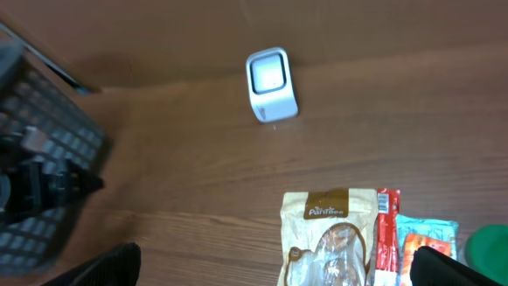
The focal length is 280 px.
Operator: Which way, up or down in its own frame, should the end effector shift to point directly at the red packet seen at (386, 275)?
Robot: down
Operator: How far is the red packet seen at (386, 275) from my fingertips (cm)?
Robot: about 34.9 centimetres
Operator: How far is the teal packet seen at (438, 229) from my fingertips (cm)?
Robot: about 34.8 centimetres
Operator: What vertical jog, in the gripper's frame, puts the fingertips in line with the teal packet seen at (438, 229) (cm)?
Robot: down: 16.8 centimetres
